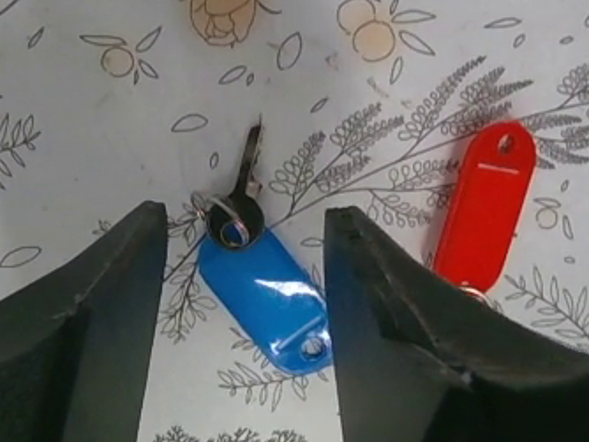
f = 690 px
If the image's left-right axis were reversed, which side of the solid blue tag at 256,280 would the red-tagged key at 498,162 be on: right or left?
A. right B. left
B

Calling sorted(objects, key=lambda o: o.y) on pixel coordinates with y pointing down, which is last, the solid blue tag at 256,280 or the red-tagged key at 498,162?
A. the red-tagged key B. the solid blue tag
B

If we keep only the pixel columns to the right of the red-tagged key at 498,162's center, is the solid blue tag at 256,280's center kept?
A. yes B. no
B

